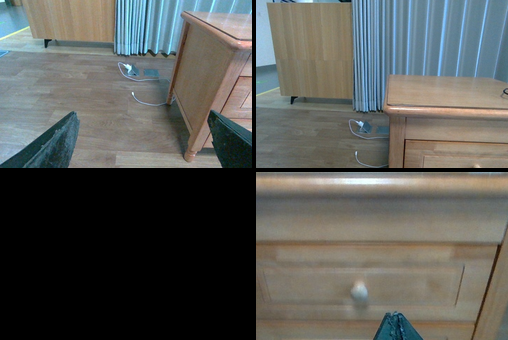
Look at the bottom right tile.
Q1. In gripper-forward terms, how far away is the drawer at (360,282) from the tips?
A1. The drawer at (360,282) lies ahead of the gripper tips, along the gripper axis, by 25.1cm.

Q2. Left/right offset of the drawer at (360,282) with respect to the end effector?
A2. The side offset from the fingertips to the drawer at (360,282) works out to 1.4cm to the left.

